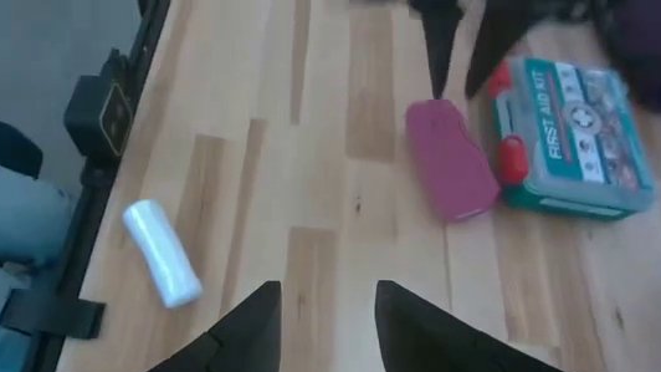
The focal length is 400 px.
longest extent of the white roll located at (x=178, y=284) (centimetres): 7.9
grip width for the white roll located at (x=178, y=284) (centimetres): 2.5
